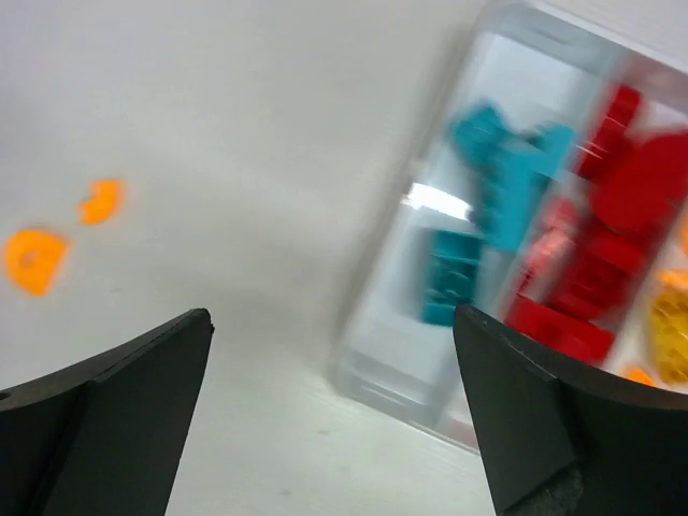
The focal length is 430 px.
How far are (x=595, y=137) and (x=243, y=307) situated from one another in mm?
265

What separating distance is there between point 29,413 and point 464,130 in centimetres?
25.9

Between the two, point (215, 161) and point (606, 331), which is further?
point (215, 161)

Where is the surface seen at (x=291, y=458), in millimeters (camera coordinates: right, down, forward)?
(-42, 154, 330)

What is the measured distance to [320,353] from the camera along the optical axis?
31.8 centimetres

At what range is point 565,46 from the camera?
26.7 centimetres

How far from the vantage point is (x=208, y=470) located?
0.336 meters

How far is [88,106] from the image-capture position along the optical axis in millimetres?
311

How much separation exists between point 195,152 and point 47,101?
0.119m

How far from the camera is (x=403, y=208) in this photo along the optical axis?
299 millimetres

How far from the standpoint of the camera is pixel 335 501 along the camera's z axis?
13.04 inches

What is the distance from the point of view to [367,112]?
0.297 m

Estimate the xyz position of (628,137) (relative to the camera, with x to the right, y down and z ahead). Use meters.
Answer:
(0.177, -0.078, 0.263)

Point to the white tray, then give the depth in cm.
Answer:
(376, 376), 31.0 cm

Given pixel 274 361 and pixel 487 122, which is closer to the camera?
pixel 487 122

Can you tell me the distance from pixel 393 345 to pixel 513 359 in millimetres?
213

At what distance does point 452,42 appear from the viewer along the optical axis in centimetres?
28.7
